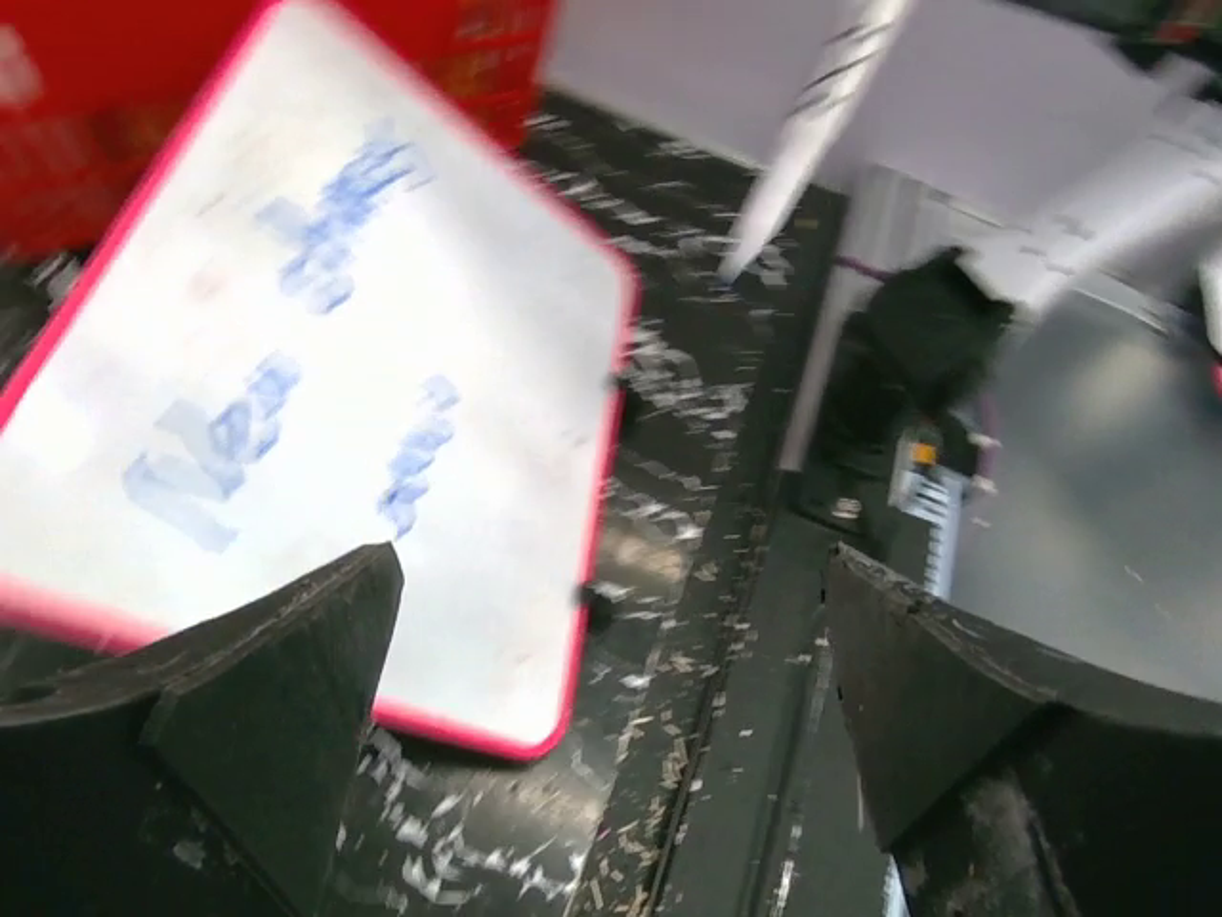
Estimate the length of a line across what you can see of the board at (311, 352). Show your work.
Physical size ≈ 29.4 cm
Opposite edges: (73, 289), (616, 433)
Size in pixels = √((616 − 73)² + (433 − 289)²) = 562 px
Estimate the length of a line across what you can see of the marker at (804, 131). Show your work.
Physical size ≈ 1.1 cm
Opposite edges: (787, 122), (830, 147)
Size in pixels = √((830 − 787)² + (147 − 122)²) = 50 px
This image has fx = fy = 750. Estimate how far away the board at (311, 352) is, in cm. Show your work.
Distance from the camera = focal length × physical size ÷ size in pixels = 750 × 29.4 ÷ 562 = 39.2 cm
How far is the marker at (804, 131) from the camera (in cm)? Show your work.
Distance from the camera = focal length × physical size ÷ size in pixels = 750 × 1.1 ÷ 50 = 16.5 cm
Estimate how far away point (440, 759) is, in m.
0.39
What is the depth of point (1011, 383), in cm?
61.3
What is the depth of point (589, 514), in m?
0.45
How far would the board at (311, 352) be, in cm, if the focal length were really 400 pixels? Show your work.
Distance from the camera = focal length × physical size ÷ size in pixels = 400 × 29.4 ÷ 562 = 20.9 cm
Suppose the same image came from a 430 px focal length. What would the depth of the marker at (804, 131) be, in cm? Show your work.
Distance from the camera = focal length × physical size ÷ size in pixels = 430 × 1.1 ÷ 50 = 9.5 cm
